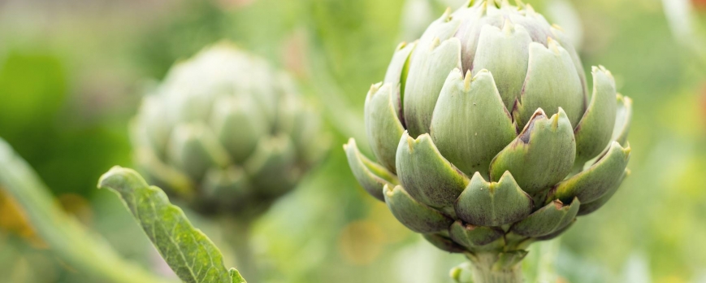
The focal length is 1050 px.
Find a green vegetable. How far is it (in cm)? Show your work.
Pixel: (227, 132)
Opposite edges: (132, 124), (324, 144)
Apparent span = √((324 - 132)² + (144 - 124)²) = 193 px
Physical span ≈ 9.8 cm
Depth = focal length · physical span / apparent span = 1050 · 9.8 / 193 = 53.3 cm
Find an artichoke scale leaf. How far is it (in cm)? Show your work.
Pixel: (471, 121)
Opposite edges: (468, 71), (473, 172)
Apparent span = √((473 - 468)² + (172 - 71)²) = 101 px
Physical span ≈ 3.1 cm
Depth = focal length · physical span / apparent span = 1050 · 3.1 / 101 = 32.2 cm
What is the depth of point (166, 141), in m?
0.54
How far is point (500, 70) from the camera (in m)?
0.33
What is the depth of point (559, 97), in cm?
32.6
